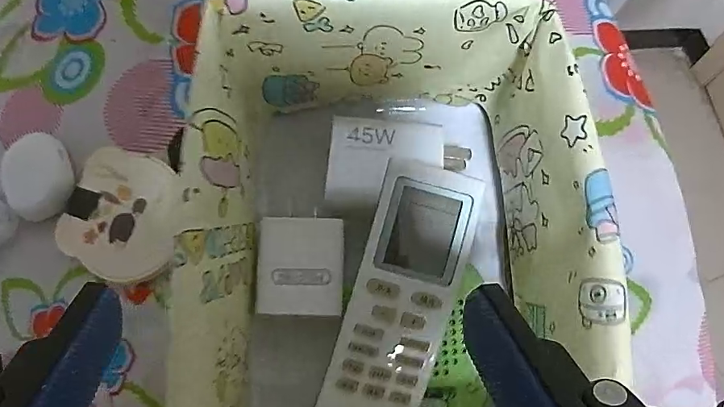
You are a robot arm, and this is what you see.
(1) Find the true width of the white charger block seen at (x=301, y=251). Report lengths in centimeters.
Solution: Approximately 3.8 cm.
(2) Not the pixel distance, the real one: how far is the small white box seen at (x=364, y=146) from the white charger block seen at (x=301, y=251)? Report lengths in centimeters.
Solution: Around 5.9 cm.
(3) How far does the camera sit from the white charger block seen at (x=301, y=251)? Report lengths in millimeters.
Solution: Maybe 221 mm.
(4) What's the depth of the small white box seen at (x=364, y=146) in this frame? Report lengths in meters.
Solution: Maybe 0.236 m.
